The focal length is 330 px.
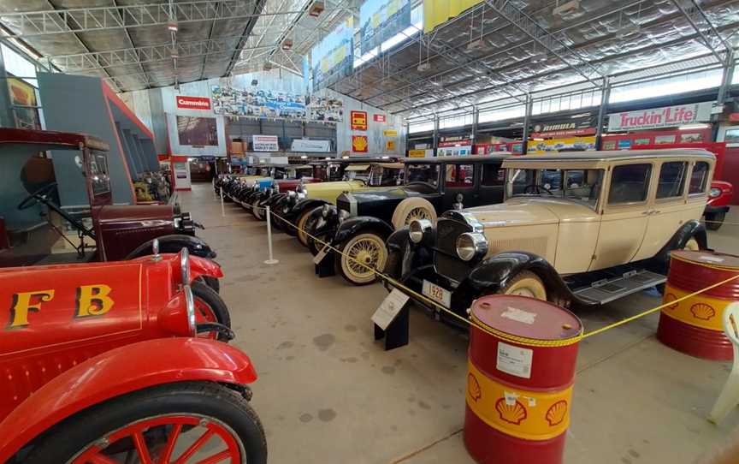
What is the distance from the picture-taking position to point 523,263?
8.39 feet

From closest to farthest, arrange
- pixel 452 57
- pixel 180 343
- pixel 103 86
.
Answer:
pixel 180 343 → pixel 103 86 → pixel 452 57

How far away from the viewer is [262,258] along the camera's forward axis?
227 inches

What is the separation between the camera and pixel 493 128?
896 inches

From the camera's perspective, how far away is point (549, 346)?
5.09ft

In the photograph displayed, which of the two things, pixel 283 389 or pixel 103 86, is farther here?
pixel 103 86

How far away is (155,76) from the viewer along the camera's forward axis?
65.9ft

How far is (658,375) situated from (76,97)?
436 inches

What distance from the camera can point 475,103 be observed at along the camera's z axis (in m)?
23.4

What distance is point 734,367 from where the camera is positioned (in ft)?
6.69

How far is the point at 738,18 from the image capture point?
36.6ft

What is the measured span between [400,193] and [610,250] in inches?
124

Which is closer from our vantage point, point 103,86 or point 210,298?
point 210,298

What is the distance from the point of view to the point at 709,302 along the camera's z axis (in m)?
2.69

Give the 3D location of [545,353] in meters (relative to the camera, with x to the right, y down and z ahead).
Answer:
(0.84, 0.58, 1.56)

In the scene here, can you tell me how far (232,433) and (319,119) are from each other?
30.4m

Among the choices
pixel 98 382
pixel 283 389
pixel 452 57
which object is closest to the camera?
pixel 98 382

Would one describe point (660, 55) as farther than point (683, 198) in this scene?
Yes

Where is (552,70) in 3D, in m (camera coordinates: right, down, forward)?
(9.43, -8.33, 16.86)

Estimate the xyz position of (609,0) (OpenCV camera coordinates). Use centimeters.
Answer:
(806, -778, 1097)

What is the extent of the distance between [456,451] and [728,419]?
5.99ft

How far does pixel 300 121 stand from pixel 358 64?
965 cm

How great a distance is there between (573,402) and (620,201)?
2146 mm
